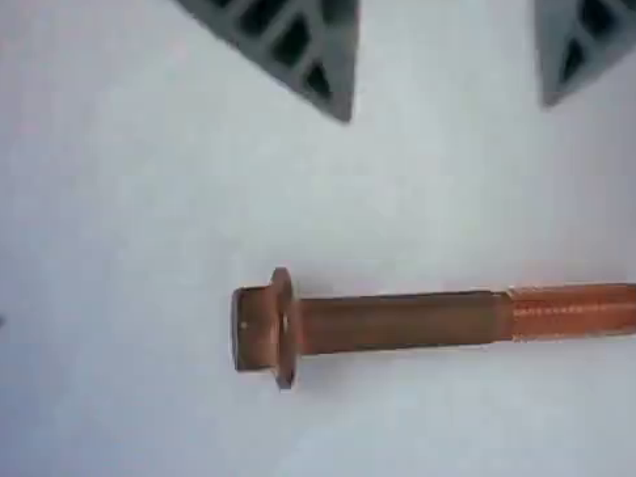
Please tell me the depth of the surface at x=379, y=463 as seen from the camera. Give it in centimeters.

about 22.4 centimeters

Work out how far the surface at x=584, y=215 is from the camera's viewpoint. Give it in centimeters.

about 21.5 centimeters

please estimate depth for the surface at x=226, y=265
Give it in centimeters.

about 23.1 centimeters

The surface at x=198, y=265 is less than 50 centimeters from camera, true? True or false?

true

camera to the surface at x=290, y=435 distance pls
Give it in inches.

about 9.0 inches

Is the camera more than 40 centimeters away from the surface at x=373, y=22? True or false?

false

